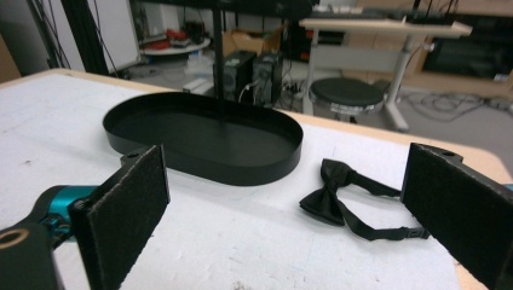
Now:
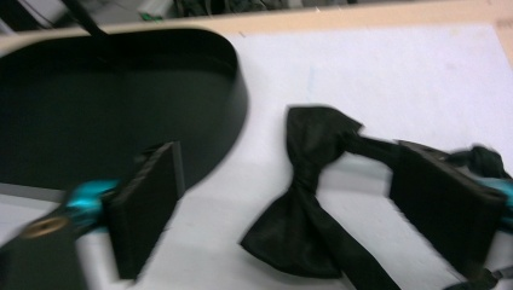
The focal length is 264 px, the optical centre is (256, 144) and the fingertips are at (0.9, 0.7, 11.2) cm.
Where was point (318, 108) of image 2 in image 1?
[338, 161]
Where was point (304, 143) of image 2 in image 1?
[333, 172]
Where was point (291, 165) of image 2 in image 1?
[323, 181]
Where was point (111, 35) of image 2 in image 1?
[227, 102]
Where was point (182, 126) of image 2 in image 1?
[262, 156]
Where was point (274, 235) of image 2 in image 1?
[315, 202]
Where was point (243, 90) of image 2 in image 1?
[300, 148]
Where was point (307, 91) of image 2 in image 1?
[332, 156]
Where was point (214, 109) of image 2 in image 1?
[280, 153]
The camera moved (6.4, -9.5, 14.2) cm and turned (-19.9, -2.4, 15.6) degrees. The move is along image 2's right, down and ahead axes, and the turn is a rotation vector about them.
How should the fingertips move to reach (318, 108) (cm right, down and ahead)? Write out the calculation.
Match in image 1: (338, 161)
Lens distortion: small
Corrected for the turn = (338, 161) rotated by (19.9, 2.4, -15.6) degrees = (344, 41)
Disparity in y = 41 - 108 = -67 px
Pixels from centre = 41 - 144 = -103 px
Depth = (focal length · move down - pixels from centre · move ahead) / disparity = (264 · (-9.5) - (-103) · 14.2) / (-67) = (-2508 - (-1462.6)) / (-67) = -1045.4 / (-67) = 15.6 cm
Right of the camera = (x - centre x) · depth / focal length = (318 - 256) · 15.6 / 264 = 3.7 cm
Down from the camera = (y - centre y) · depth / focal length = (108 - 144) · 15.6 / 264 = -2.1 cm
Offset = (right, down, depth) - fingertips = (3.7, -2.1, 15.6) - (0.9, 0.7, 11.2) = (2.8, -2.8, 4.4) cm
Would closing now pinch that exact spot? no
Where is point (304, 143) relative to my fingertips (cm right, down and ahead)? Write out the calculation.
Match in image 1: (333, 172)
Lens distortion: small
Corrected for the turn = (333, 172) rotated by (19.9, 2.4, -15.6) degrees = (340, 55)
Disparity in y = 55 - 143 = -88 px
Pixels from centre = 55 - 144 = -89 px
Depth = (focal length · move down - pixels from centre · move ahead) / disparity = (264 · (-9.5) - (-89) · 14.2) / (-88) = (-2508 - (-1263.8)) / (-88) = -1244.2 / (-88) = 14.1 cm
Right of the camera = (x - centre x) · depth / focal length = (304 - 256) · 14.1 / 264 = 2.6 cm
Down from the camera = (y - centre y) · depth / focal length = (143 - 144) · 14.1 / 264 = -0.1 cm
Offset = (right, down, depth) - fingertips = (2.6, -0.1, 14.1) - (0.9, 0.7, 11.2) = (1.7, -0.8, 2.9) cm
Would closing now pinch that exact spot? no
